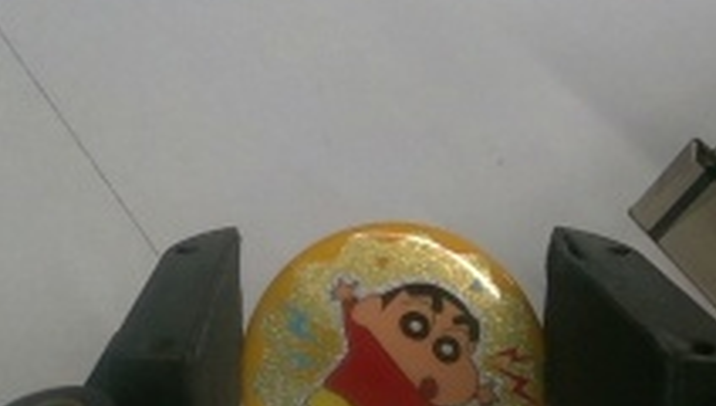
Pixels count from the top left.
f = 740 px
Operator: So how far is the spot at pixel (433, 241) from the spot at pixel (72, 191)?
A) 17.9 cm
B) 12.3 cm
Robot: B) 12.3 cm
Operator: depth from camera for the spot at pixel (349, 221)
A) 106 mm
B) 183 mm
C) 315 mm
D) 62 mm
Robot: B) 183 mm
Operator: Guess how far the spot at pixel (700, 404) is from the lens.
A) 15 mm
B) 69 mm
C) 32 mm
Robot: B) 69 mm
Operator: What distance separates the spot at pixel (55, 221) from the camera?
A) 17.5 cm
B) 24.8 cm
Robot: A) 17.5 cm
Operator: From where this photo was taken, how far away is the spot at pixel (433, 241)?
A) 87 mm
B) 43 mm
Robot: A) 87 mm
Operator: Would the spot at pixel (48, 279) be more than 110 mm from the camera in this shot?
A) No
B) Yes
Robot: B) Yes
